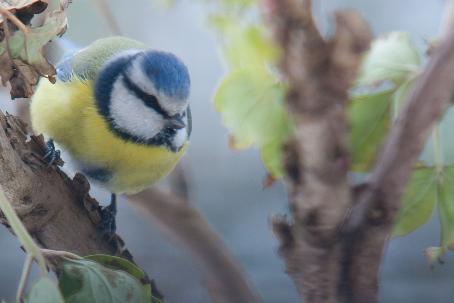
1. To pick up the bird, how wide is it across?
Something like 5.5 cm.
